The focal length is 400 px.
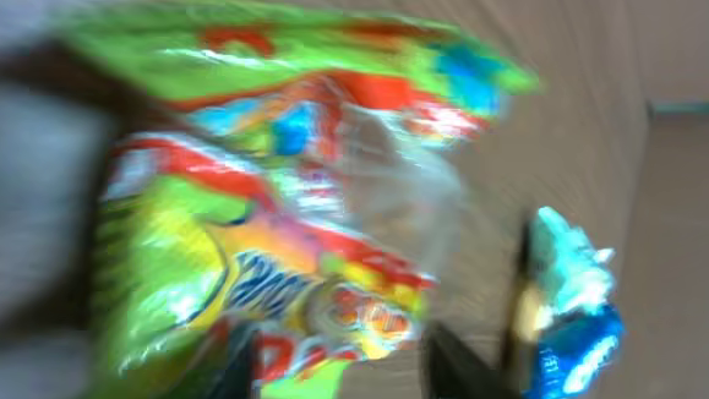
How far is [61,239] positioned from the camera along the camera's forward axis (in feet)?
0.324

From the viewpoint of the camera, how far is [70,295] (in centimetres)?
10.1

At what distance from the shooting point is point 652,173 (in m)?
0.751

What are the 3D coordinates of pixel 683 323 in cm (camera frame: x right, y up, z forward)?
(53.5, -20.2, 66.3)

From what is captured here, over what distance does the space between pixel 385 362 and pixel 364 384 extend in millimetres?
18

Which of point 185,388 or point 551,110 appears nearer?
point 185,388

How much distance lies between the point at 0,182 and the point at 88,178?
1.8 cm

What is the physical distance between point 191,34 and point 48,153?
47 millimetres

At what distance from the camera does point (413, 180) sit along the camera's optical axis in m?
0.216

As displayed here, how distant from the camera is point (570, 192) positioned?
1.490 ft

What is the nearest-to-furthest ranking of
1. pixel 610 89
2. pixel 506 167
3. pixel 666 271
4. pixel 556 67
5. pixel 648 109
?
pixel 506 167, pixel 556 67, pixel 610 89, pixel 666 271, pixel 648 109

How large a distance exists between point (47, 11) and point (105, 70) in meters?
0.017

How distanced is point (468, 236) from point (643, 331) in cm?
61.1

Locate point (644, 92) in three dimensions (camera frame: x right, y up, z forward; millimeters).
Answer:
(523, 194, 729)

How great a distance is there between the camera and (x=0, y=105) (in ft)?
0.285

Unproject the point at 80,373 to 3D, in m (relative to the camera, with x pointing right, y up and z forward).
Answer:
(-0.075, -0.048, 0.105)

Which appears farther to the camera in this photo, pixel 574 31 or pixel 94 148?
pixel 574 31

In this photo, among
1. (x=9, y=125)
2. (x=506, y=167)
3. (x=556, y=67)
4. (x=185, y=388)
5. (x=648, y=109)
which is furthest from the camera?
(x=648, y=109)

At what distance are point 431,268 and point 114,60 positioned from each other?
0.195 m

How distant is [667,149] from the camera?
75.1cm

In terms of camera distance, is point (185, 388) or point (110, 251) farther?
point (110, 251)

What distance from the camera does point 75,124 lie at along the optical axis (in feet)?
0.322

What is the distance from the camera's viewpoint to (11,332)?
0.093m
